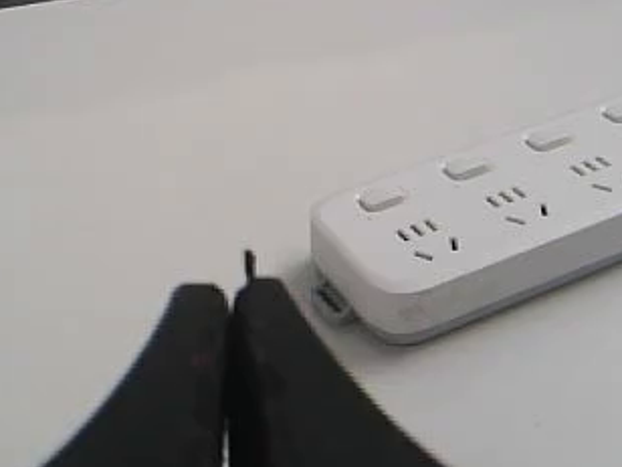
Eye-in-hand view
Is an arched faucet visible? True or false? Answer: False
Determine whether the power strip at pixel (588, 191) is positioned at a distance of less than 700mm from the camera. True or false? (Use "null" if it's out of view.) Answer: True
